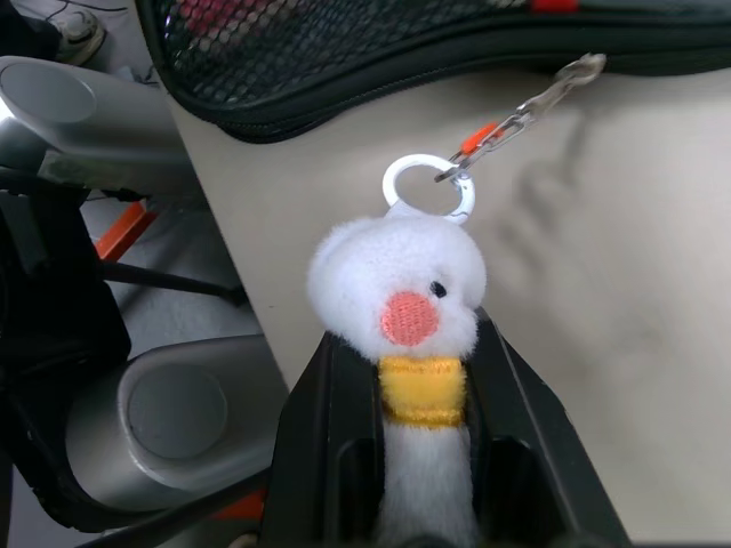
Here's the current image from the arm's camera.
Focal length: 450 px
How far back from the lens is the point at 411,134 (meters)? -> Looks like 0.144 m.
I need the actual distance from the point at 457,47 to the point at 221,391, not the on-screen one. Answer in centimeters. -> 25.1 cm or so.
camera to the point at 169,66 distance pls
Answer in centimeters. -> Looks like 15.2 cm.
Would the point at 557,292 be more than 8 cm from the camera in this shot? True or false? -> true
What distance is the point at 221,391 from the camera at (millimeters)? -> The point at 221,391 sits about 297 mm away.
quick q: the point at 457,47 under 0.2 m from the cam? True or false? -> true
